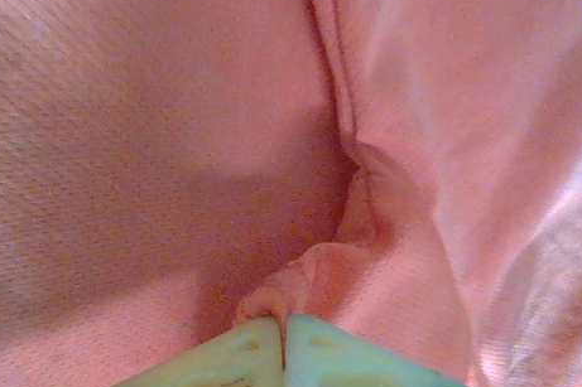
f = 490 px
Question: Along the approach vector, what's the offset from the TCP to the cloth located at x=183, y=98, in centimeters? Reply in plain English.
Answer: In the pointing direction, the distance still to close between the jaws and the cloth located at x=183, y=98 is 2.3 cm.

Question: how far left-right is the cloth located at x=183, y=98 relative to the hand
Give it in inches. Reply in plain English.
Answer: Centering the tool tip on the cloth located at x=183, y=98 calls for a sideways translation of 0.8 in to the left.

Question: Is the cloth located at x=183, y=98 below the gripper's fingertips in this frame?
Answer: No.

